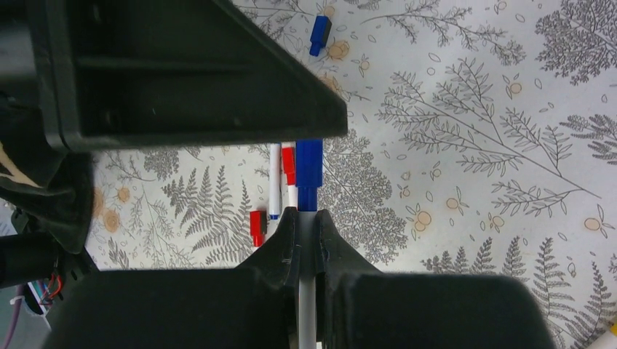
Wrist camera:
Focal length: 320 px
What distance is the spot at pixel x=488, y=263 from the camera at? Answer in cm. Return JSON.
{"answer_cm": 23.4}
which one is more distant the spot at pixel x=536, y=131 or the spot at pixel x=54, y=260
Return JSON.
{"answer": "spot at pixel x=54, y=260"}
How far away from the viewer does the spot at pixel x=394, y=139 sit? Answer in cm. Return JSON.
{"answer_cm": 26.3}
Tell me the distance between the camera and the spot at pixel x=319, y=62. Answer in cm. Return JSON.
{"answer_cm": 29.0}
